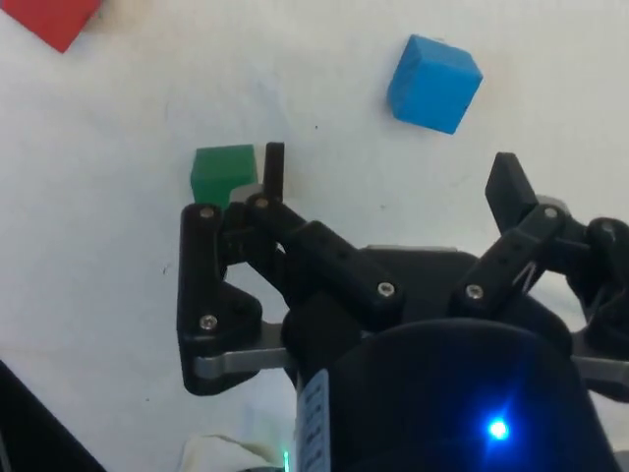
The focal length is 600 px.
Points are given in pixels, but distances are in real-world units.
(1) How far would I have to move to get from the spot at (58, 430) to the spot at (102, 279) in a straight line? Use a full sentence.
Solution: distance from the spot at (58, 430) to the spot at (102, 279) is roughly 272 mm
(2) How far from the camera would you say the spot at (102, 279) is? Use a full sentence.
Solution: The spot at (102, 279) appears at a camera distance of 607 mm.
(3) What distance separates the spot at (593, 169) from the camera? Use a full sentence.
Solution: The estimated depth of the spot at (593, 169) from the camera is 543 mm.
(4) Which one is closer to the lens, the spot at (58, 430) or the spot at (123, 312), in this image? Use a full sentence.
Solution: Between the spot at (58, 430) and the spot at (123, 312), the one closer to the camera is the spot at (123, 312).
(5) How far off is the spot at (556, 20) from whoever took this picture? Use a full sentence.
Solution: The spot at (556, 20) has a depth from the camera of 460 mm.
